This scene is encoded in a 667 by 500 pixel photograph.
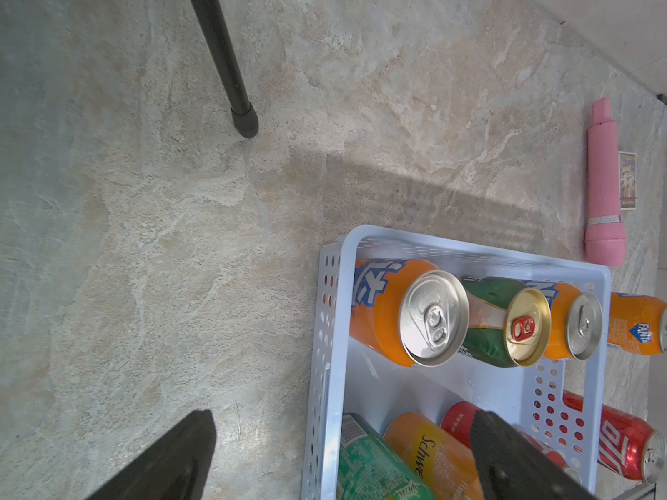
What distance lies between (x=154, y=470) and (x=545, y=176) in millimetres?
489

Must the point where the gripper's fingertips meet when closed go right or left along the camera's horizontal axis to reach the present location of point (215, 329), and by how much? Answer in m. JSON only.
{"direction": "left", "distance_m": 0.096}

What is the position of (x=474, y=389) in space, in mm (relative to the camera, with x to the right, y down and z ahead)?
(172, 160, 327)

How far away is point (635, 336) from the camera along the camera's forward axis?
29.9 cm

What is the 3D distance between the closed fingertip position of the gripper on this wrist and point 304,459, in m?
0.20

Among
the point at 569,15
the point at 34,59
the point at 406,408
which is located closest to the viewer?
the point at 34,59

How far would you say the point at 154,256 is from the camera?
0.675 feet

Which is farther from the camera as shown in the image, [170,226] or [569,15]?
[569,15]

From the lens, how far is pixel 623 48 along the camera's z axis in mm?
451

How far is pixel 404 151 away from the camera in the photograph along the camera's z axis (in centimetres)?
29.1

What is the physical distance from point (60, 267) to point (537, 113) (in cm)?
52.6

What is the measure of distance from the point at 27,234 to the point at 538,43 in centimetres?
56.7

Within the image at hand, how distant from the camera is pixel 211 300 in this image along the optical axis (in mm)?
219

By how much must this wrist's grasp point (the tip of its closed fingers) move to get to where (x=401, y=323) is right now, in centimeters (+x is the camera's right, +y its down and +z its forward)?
(3.5, -1.5, 6.1)

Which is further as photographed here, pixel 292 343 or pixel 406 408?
pixel 406 408

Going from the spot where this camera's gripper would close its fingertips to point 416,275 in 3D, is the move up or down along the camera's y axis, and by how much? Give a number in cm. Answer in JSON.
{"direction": "up", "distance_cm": 4.0}

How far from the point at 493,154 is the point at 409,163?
0.436ft

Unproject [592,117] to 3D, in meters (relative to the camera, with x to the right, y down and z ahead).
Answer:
(0.408, -0.195, 0.432)

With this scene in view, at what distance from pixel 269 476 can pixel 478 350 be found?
7.89 inches

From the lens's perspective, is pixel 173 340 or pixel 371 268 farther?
pixel 173 340

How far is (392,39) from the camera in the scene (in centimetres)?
28.5

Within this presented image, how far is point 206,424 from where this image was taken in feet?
0.29

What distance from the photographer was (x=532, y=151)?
14.71 inches

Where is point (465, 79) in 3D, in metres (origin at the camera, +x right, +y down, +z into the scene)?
(0.153, -0.183, 0.324)

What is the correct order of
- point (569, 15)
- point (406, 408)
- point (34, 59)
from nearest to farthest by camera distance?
point (34, 59)
point (406, 408)
point (569, 15)

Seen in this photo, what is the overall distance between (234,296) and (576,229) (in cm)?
49.4

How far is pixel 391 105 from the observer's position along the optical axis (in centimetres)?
28.4
